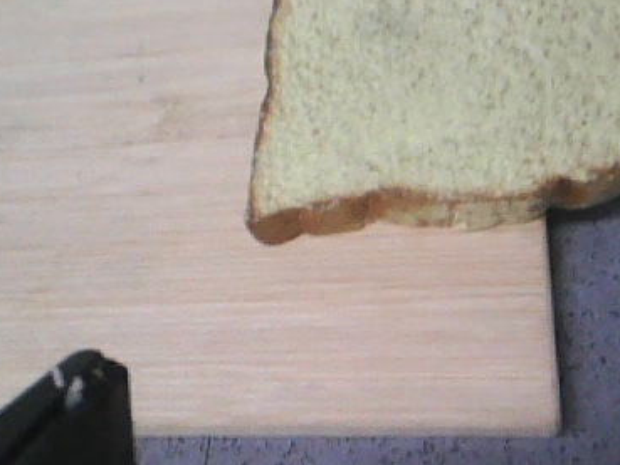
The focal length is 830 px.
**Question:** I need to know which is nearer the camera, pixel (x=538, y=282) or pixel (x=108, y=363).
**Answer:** Pixel (x=108, y=363).

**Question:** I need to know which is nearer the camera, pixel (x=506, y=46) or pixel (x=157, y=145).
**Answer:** Pixel (x=506, y=46).

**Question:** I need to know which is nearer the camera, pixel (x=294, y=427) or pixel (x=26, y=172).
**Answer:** Pixel (x=294, y=427).

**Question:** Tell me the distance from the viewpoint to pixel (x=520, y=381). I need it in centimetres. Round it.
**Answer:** Approx. 25 centimeters.

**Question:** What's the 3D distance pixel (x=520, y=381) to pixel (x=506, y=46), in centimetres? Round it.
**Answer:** Approx. 11 centimeters.

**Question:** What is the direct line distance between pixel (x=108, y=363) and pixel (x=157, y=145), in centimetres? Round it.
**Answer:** Approx. 22 centimeters.

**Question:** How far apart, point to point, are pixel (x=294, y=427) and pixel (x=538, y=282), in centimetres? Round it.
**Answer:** Approx. 9 centimeters.

